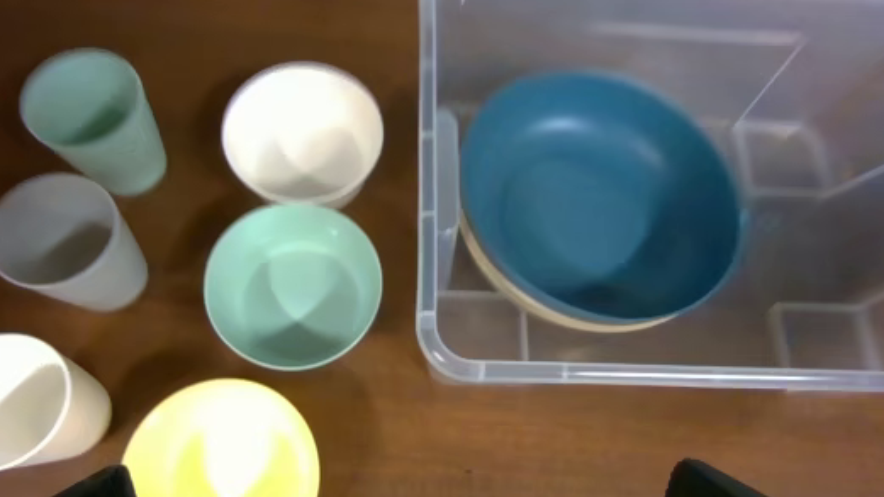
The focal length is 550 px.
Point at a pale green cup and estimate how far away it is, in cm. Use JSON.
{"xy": [292, 277], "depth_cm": 42.0}
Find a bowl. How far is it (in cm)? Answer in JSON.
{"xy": [601, 194], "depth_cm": 43.4}
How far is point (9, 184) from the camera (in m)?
0.43
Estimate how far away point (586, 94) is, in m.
0.42
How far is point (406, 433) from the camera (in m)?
0.39
